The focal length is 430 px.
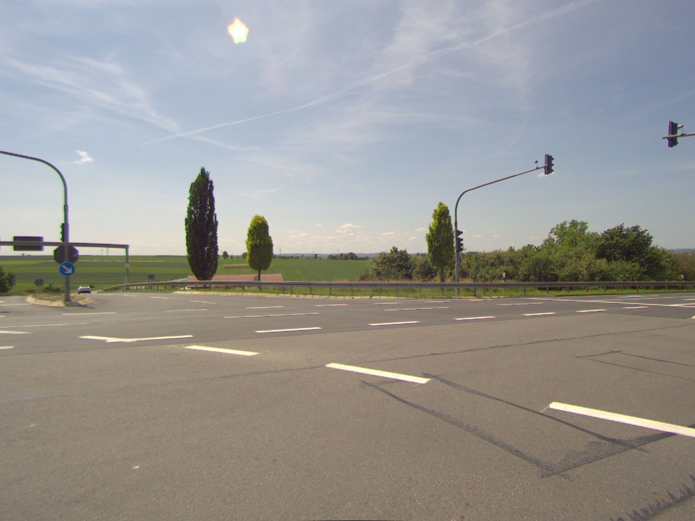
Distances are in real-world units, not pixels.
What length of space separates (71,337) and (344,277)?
22.6 meters

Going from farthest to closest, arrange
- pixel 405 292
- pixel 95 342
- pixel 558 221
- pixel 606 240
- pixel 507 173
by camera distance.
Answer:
1. pixel 558 221
2. pixel 606 240
3. pixel 405 292
4. pixel 507 173
5. pixel 95 342

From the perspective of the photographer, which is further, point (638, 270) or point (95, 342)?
point (638, 270)

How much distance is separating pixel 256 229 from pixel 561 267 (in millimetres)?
26377

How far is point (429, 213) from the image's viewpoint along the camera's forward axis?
96.8 ft

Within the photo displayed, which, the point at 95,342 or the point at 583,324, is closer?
the point at 95,342

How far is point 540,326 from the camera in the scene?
33.4 ft

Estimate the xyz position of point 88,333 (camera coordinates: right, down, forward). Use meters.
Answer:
(-5.55, 1.50, 9.28)

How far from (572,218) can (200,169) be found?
152 feet

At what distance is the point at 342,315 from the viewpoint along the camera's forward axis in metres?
13.0

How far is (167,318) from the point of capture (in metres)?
11.8

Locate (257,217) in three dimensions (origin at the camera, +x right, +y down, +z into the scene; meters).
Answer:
(-7.19, -3.31, 34.37)

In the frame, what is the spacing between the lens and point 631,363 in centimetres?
640

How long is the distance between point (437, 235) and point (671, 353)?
23.0 m

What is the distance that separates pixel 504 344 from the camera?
7849mm

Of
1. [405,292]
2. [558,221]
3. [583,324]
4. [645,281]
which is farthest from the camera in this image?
[558,221]

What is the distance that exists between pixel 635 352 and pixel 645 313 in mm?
7497

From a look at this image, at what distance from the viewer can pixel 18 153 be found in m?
17.8

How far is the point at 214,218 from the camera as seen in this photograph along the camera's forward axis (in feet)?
138

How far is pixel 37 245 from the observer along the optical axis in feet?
183

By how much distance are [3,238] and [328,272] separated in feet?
151

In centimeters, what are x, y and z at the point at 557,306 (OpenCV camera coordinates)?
(805, 169, 1624)

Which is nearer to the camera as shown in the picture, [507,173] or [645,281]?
[507,173]
